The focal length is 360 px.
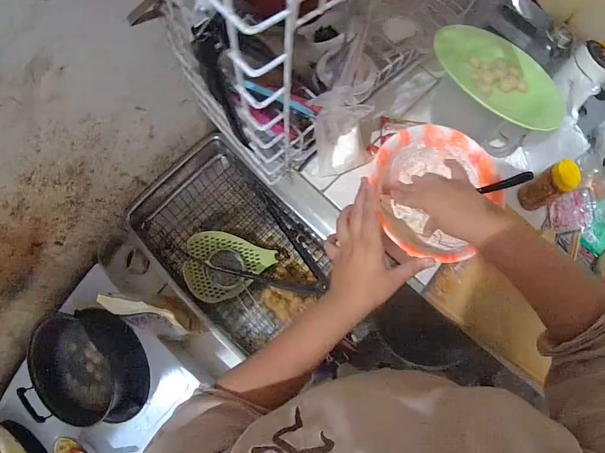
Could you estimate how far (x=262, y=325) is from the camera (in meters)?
0.688

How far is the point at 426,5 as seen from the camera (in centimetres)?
50.7

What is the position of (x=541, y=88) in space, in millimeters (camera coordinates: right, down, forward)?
(329, -191, 393)

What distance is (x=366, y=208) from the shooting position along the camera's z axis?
40.7 centimetres

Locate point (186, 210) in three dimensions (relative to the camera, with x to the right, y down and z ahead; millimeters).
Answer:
(-245, -31, 730)

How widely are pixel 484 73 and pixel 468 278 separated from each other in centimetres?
27.9

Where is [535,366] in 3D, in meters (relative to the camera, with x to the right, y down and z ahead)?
(0.334, 0.221, 0.422)

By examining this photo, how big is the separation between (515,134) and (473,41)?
0.635ft

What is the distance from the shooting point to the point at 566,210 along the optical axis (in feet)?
1.551

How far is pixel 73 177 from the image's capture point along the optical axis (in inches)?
19.37

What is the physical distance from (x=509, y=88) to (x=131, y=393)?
2.615 ft

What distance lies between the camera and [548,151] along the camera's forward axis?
17.86 inches

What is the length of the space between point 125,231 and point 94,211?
0.121 m

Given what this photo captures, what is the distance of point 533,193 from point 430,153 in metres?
0.179

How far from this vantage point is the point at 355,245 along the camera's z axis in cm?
40.1

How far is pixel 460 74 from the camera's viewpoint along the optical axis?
14.55 inches

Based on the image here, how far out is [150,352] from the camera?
1.957 ft
